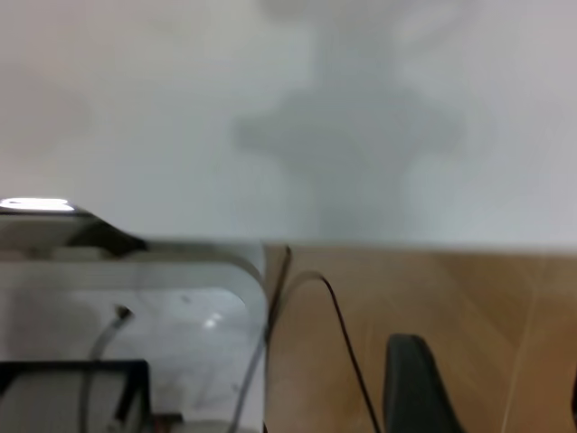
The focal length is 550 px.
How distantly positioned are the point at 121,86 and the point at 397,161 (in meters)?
0.201

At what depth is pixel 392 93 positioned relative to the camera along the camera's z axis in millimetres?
387

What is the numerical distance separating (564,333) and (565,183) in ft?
2.227

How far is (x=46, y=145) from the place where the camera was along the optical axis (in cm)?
38.5

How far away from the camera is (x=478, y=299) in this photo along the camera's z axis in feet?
3.130

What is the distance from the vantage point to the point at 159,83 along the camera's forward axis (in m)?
0.376

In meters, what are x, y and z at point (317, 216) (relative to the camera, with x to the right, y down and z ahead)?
(0.022, 0.000, 0.415)

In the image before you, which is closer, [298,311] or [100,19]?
[100,19]

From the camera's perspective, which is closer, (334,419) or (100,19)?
(100,19)

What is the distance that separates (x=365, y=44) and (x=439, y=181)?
114 millimetres

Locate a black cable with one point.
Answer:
(339,316)

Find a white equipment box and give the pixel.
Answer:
[135,307]

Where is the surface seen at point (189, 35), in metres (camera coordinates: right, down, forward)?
(-0.065, -0.120, 0.367)

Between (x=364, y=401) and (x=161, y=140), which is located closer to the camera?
(x=161, y=140)

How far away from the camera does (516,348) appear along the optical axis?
3.259 ft

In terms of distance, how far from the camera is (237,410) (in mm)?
480

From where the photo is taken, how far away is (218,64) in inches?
14.72

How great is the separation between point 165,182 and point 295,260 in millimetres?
513

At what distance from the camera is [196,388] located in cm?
46.5
